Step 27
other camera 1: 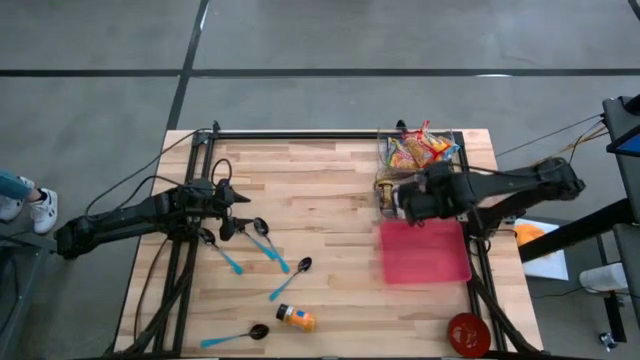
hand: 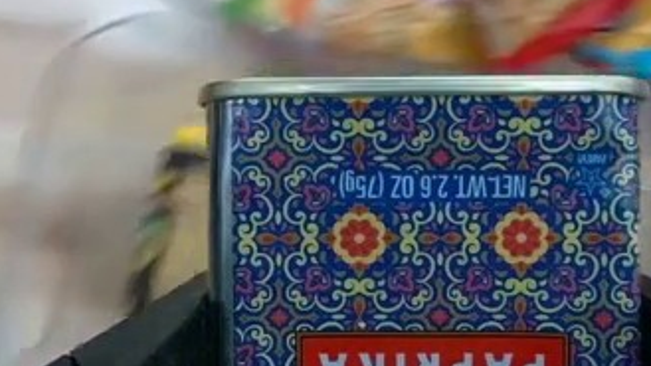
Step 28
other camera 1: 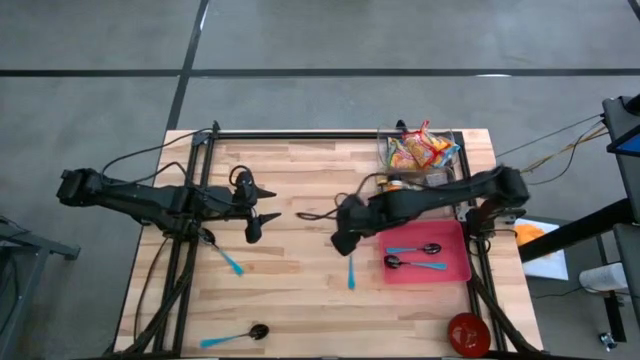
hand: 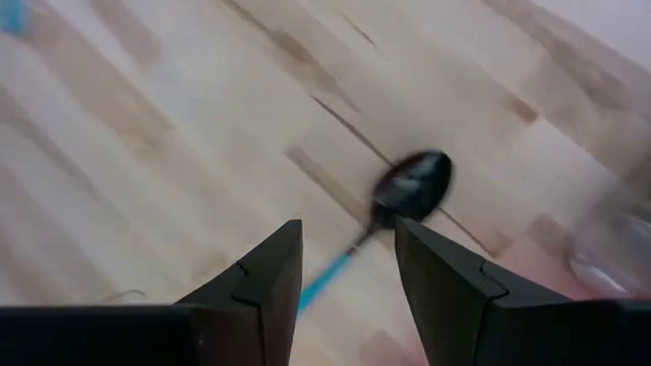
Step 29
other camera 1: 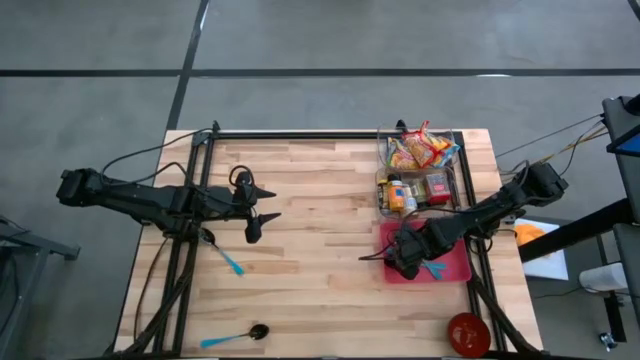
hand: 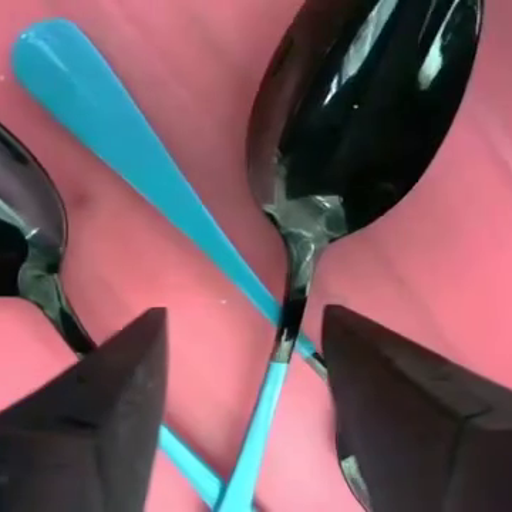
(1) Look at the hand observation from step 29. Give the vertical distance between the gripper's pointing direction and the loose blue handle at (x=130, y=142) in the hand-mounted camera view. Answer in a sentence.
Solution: In end-effector coordinates, the vertical delta from the gripper's pointing axis to the loose blue handle at (x=130, y=142) is 42 mm up.
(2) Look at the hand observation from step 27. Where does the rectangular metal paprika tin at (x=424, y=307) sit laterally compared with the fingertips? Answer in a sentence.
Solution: The sideways correction needed to align the end effector with the rectangular metal paprika tin at (x=424, y=307) is 2 mm left.
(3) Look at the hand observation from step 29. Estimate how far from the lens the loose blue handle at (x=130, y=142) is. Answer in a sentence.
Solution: Relative to the camera, the loose blue handle at (x=130, y=142) sits at a depth of 109 mm.
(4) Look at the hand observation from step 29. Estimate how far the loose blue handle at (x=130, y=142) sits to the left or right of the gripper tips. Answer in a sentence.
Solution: To line the gripper up with the loose blue handle at (x=130, y=142), it needs to move 30 mm left.
